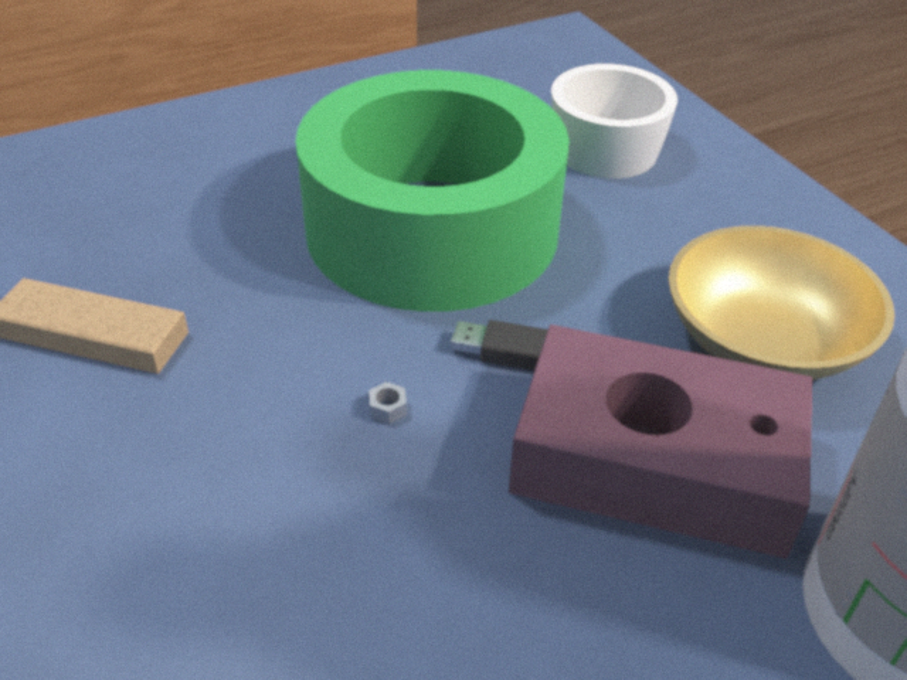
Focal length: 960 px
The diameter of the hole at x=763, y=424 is 0.4 inches.
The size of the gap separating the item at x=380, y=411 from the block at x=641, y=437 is 1.7 inches.
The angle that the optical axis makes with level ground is 43°.
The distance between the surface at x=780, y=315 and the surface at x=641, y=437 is 4.5 inches.
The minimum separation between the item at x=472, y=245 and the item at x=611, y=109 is 0.9 inches.
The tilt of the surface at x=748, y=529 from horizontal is 90°.
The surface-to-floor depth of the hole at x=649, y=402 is 1.0 inches.
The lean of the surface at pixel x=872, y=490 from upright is 0°.
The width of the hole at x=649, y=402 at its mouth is 1.1 inches.
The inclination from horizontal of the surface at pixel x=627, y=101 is 82°.
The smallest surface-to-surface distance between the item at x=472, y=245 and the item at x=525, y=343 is 0.5 inches.
